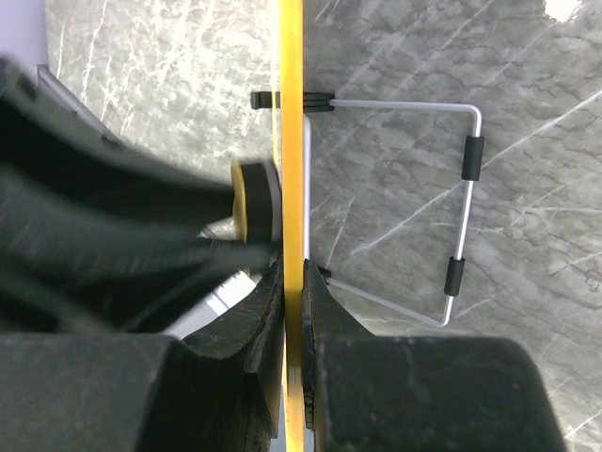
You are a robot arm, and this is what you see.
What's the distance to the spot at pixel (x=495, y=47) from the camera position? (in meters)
0.207 m.
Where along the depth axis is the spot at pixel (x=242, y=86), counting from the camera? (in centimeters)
33.6 cm.
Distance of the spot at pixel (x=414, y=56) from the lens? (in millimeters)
235 mm.
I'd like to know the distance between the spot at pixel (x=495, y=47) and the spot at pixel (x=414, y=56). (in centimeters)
4.8 cm.
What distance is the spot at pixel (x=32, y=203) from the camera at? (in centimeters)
9.4 cm.
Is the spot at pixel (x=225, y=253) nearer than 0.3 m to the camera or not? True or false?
True.
